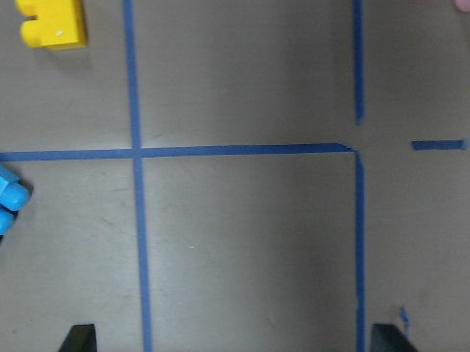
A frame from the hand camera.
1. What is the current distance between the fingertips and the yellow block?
15.1in
